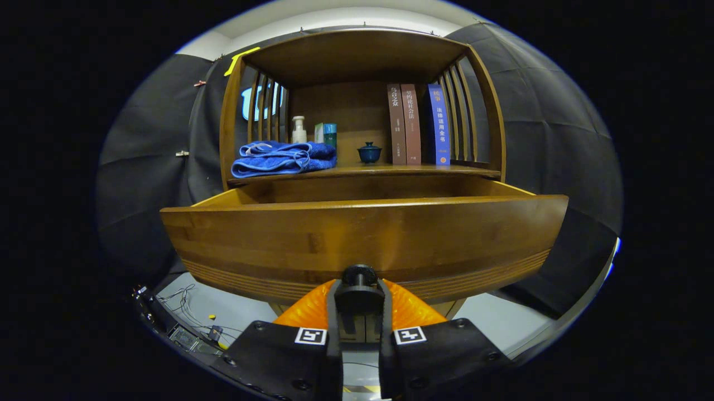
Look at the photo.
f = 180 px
**which of pixel (258, 265) and pixel (234, 184) does the camera see from farther away
Tell me briefly.**
Seen from the camera, of pixel (258, 265) and pixel (234, 184) the further one is pixel (234, 184).

**Camera-to-pixel (475, 179) range? In m, please. Tell me briefly.**
In this image, the depth of pixel (475, 179) is roughly 0.314 meters.

**Please identify which of pixel (517, 209) and pixel (413, 306) is nearest the camera. Tell me briefly.**
Of pixel (517, 209) and pixel (413, 306), nearest the camera position is pixel (413, 306).

